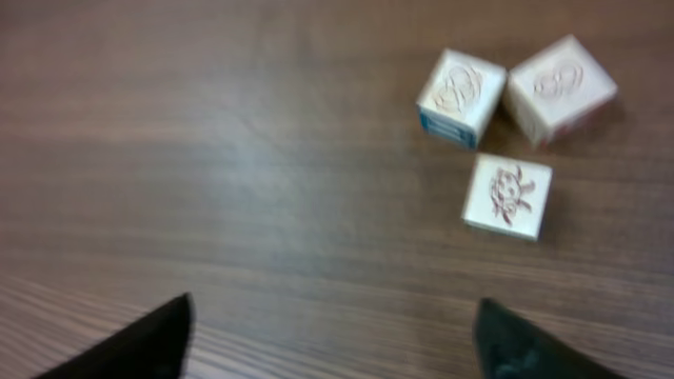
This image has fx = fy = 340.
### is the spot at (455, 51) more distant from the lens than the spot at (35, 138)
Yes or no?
No.

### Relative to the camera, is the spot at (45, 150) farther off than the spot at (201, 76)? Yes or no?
Yes.

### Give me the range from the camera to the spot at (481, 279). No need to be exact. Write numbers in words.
Seventeen centimetres.

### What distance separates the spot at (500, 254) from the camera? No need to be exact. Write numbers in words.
Seventeen centimetres.

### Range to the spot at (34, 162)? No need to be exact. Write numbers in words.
Thirty centimetres.

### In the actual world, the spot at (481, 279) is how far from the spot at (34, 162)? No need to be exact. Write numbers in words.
Thirty-seven centimetres.

